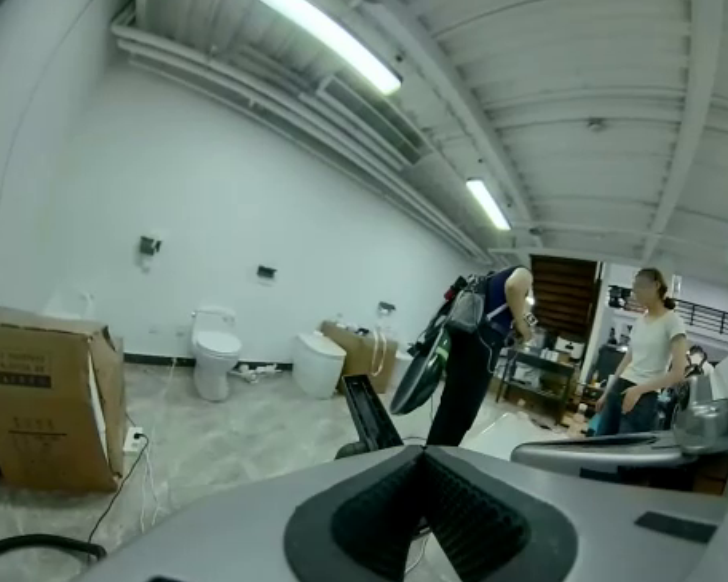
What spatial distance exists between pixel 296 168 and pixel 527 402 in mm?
4379

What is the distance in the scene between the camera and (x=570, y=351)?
124.18 inches

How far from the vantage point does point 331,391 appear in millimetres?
2202

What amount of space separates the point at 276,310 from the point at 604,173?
357.1cm

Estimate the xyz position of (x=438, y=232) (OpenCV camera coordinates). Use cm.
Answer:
(118.7, -100.0, 384.0)

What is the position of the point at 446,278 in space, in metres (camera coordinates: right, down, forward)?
(1.467, -0.257, 4.200)

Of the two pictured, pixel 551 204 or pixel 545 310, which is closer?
pixel 551 204

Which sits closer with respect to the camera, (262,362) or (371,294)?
(262,362)

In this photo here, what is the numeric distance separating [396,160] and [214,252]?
6.743ft

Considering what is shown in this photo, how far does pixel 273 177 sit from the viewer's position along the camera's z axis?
2349 mm

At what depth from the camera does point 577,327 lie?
3.317m

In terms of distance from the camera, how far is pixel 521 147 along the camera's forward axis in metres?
1.889

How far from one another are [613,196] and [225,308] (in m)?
4.118

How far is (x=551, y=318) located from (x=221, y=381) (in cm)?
511.6

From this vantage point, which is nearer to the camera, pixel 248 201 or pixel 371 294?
pixel 248 201

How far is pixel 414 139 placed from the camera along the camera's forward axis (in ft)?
7.674

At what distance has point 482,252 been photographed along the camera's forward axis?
4.085 meters

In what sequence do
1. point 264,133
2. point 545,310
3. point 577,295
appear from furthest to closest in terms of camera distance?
point 545,310 > point 577,295 > point 264,133

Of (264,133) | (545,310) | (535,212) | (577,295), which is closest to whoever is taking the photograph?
(264,133)

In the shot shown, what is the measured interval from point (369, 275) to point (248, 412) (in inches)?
83.70

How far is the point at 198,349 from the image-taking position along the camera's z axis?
1607 millimetres

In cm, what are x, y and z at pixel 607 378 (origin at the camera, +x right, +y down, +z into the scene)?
(330.2, 112.9, 211.3)

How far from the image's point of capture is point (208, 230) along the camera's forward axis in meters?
2.070
